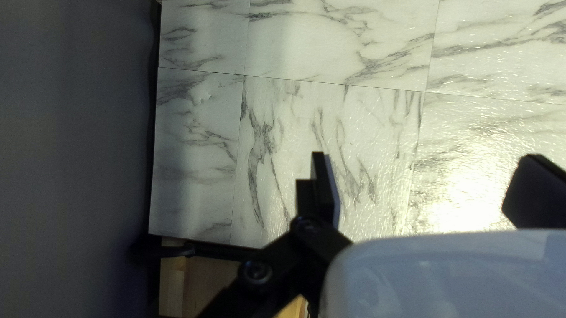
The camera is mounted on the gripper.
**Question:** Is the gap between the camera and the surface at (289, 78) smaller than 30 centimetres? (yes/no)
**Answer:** No

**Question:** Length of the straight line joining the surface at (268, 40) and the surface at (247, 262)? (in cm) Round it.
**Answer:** 51 centimetres

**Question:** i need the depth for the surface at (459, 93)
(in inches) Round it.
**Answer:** 21 inches

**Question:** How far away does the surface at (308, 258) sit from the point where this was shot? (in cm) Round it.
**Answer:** 10 centimetres

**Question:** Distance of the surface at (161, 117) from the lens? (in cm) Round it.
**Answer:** 58 centimetres

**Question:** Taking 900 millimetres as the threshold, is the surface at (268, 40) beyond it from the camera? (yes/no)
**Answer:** No

